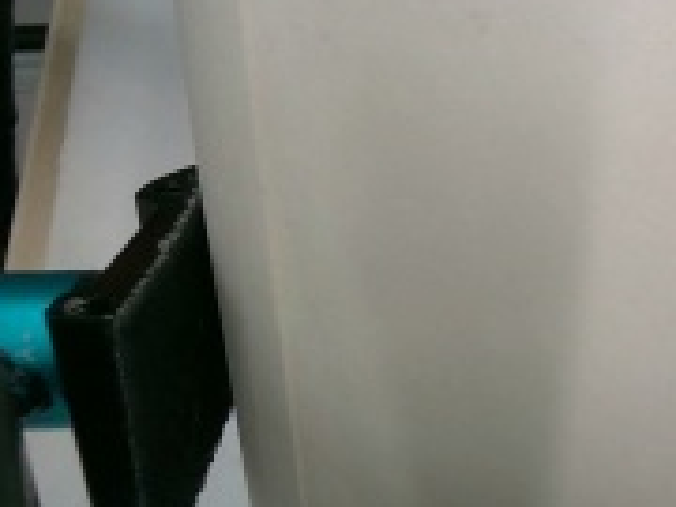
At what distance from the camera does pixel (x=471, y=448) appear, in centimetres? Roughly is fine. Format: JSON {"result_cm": 7}
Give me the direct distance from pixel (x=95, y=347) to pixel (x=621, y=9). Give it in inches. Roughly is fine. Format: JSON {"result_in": 2}
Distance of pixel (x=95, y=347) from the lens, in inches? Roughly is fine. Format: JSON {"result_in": 3}
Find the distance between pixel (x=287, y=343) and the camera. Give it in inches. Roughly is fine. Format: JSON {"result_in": 3}
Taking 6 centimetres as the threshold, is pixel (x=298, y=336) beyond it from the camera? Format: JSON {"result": true}
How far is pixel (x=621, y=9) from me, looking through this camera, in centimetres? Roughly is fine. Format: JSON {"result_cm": 7}
